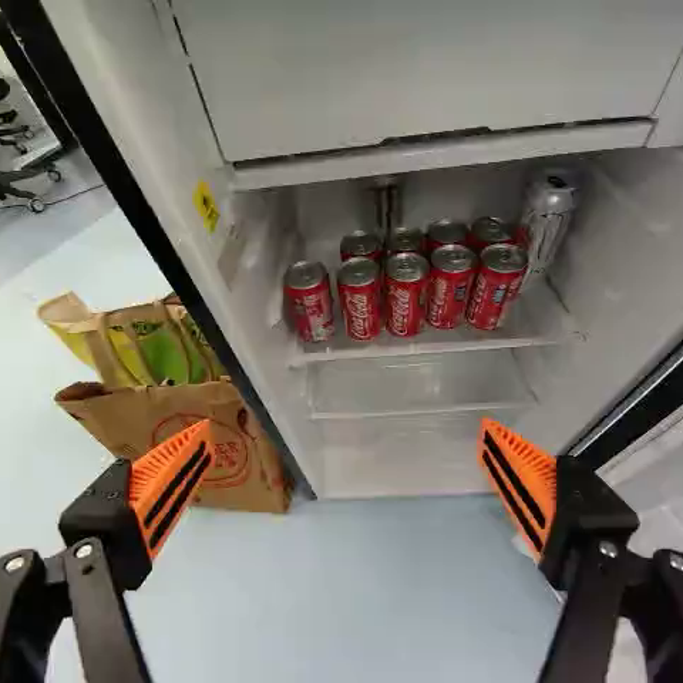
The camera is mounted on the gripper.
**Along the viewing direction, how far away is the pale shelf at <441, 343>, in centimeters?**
45.6 centimeters.

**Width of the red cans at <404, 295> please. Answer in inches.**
1.8 inches.

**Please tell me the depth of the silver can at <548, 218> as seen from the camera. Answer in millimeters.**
409 millimeters.

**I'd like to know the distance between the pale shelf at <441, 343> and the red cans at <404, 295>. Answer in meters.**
0.093 meters.

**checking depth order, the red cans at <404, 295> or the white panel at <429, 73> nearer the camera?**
The white panel.

